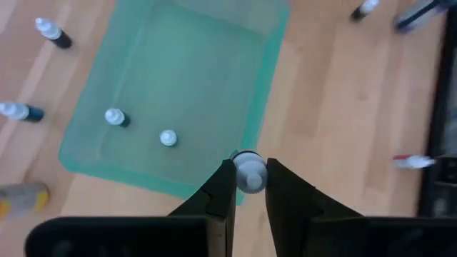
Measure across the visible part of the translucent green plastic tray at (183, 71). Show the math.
True size ~ 23.2 cm
Edge pixels: (93, 65), (263, 107)
Size in pixels = sqrt((263 - 93)**2 + (107 - 65)**2) = 175 px
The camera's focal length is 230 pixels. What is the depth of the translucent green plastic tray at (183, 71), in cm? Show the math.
Distance = focal length * true size / size in pixels = 230 * 23.2 / 175 = 30.5 cm
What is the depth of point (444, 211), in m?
0.336
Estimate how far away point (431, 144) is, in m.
0.357
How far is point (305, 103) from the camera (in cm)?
33.7
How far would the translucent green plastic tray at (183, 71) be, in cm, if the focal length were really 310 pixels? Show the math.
Distance = focal length * true size / size in pixels = 310 * 23.2 / 175 = 41.1 cm
